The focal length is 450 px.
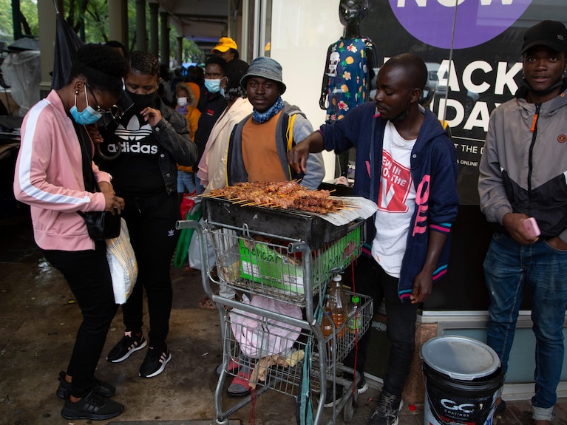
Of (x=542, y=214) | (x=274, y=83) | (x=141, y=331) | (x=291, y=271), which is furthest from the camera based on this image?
(x=141, y=331)

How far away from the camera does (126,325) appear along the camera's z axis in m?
3.66

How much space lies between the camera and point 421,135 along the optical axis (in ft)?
7.70

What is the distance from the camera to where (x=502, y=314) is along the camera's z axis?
9.23 feet

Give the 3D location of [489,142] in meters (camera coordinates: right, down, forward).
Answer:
(1.24, -0.42, 2.70)

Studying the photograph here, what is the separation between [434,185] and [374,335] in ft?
4.45

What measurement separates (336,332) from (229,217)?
0.84 metres

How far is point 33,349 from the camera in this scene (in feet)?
12.1

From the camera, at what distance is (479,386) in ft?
7.93

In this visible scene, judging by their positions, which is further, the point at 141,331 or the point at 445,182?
the point at 141,331

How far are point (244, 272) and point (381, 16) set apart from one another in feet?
9.98

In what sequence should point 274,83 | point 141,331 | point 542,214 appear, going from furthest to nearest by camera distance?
1. point 141,331
2. point 274,83
3. point 542,214

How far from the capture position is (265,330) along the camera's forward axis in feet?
8.46

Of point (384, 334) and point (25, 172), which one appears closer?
point (25, 172)

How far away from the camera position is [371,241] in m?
2.65

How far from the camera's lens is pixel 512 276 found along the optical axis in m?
2.69

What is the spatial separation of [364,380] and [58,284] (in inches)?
134

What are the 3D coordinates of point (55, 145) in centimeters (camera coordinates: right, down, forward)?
(-122, -36, 247)

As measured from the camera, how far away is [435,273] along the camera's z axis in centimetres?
255

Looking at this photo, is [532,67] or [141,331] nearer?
[532,67]

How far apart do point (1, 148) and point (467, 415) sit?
613cm

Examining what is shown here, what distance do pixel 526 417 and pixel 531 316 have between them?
30.8 inches

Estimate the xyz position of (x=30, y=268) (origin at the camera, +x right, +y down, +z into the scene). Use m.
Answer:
(-2.88, 0.64, 5.27)
